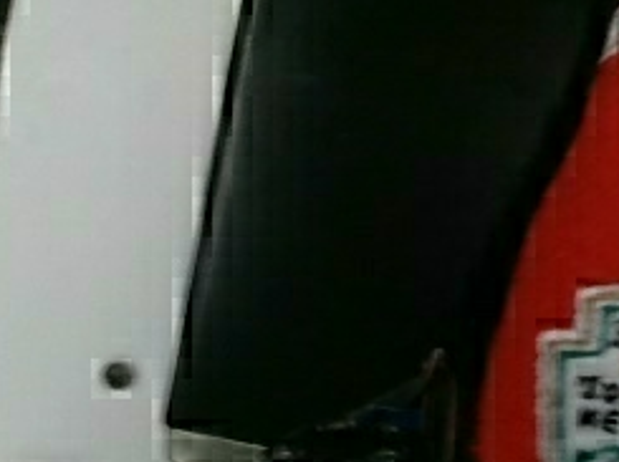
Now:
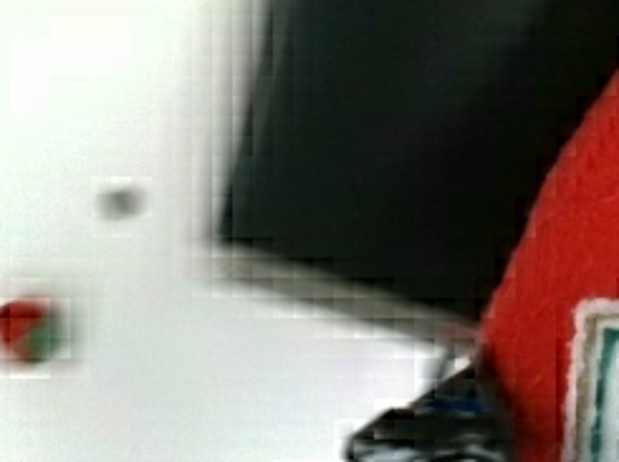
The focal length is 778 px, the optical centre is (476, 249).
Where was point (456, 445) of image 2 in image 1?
on the gripper
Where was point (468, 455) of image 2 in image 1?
on the gripper
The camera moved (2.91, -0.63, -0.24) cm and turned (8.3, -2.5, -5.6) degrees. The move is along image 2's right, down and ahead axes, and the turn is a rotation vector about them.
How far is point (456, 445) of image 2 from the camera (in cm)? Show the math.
Same point in image 1: it moves with the camera, so can't triangulate
Depth by eye ≈ 11.8 cm
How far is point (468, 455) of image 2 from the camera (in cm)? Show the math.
Same point in image 1: it moves with the camera, so can't triangulate
Depth by eye ≈ 11.3 cm
